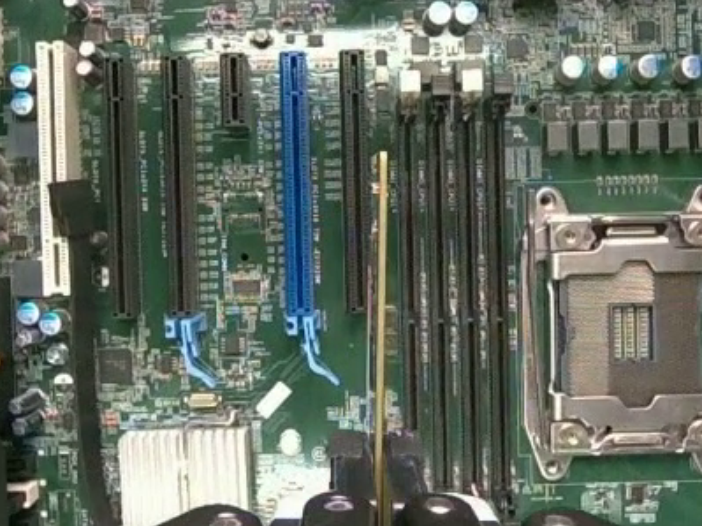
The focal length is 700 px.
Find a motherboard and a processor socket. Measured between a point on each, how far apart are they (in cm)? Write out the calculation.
Motherboard: pixel (563, 88), depth ~ 24.3 cm
Processor socket: pixel (630, 294), depth ~ 24.1 cm
Difference across the image ~ 7.6 cm
Depth difference = 24.3 - 24.1 = 0.2 cm
Straight-line distance = sqrt(difference across the image**2 + depth difference**2) = sqrt(7.6**2 + 0.2**2) = 7.6 cm
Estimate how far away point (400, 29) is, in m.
0.244
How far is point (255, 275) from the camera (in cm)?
24.6
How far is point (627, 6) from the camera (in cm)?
24.2
